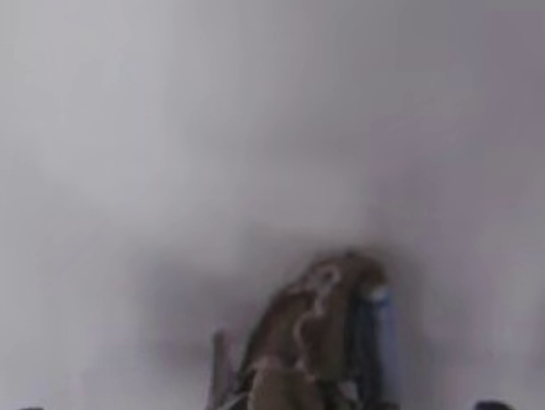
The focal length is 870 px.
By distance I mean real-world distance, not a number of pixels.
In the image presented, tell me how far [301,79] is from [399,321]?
38 millimetres

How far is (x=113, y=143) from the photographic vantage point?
116 mm

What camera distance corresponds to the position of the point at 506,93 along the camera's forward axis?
0.358ft

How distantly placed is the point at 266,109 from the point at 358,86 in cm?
1.2

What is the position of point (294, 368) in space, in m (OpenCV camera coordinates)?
(0.003, 0.021, 0.112)

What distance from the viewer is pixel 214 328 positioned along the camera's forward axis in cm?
12.7

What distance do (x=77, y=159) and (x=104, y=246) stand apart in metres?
0.013

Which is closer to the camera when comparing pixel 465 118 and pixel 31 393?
pixel 465 118

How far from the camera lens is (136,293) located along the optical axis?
0.126 metres

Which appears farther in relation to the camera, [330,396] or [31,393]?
[31,393]

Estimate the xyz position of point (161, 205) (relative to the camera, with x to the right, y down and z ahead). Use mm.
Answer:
(-15, 0, 119)

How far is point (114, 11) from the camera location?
10.9 centimetres

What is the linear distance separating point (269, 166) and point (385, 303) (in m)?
0.024

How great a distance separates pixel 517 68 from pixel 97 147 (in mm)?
54

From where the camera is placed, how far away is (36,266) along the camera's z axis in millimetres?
125

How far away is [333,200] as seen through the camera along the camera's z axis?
0.117m

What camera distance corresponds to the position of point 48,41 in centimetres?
11.1

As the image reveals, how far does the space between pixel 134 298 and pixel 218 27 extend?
42mm

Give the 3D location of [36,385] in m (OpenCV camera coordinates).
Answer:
(-0.037, 0.028, 0.135)

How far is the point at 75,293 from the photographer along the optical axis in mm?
127
